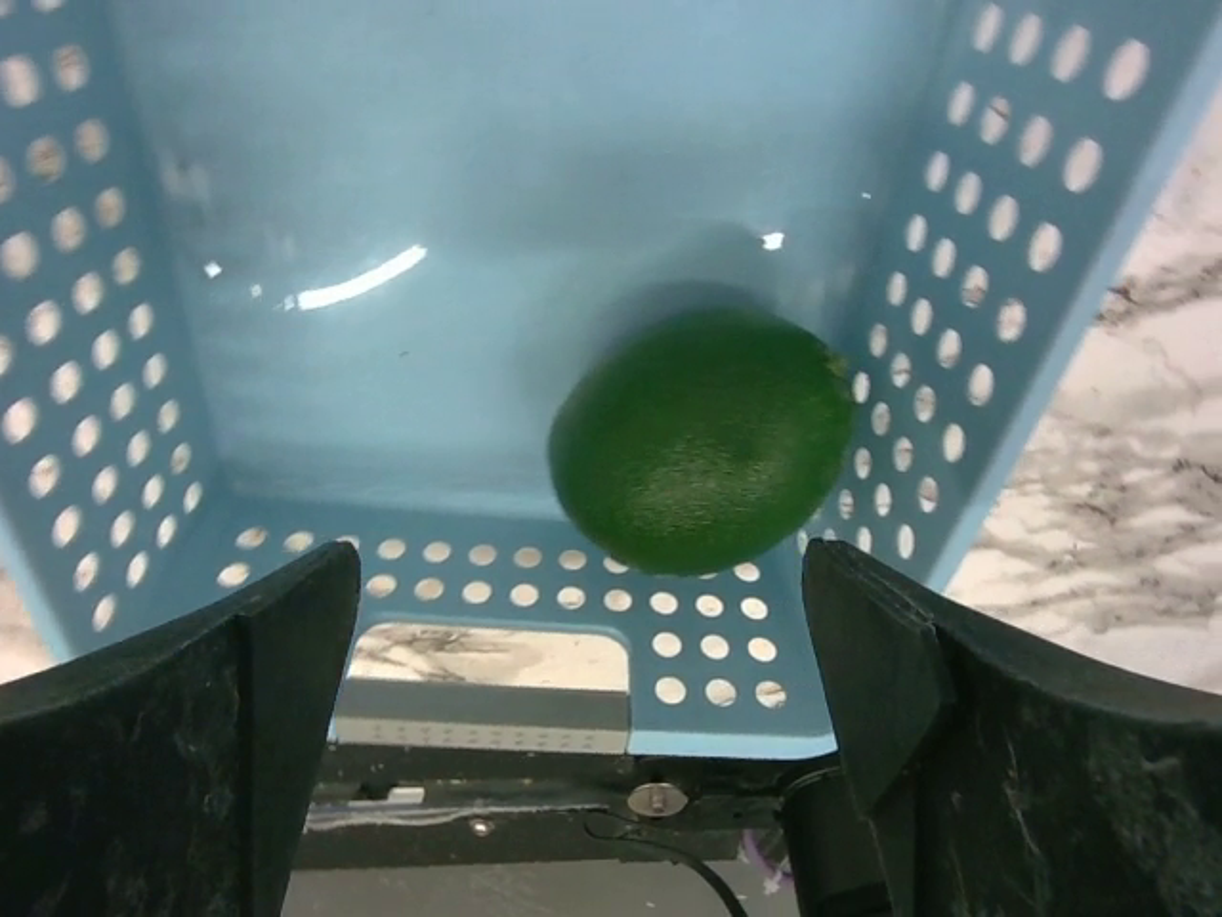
[INFO] required jaw opening for the round green fruit: 7.9cm
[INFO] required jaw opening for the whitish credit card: Not visible
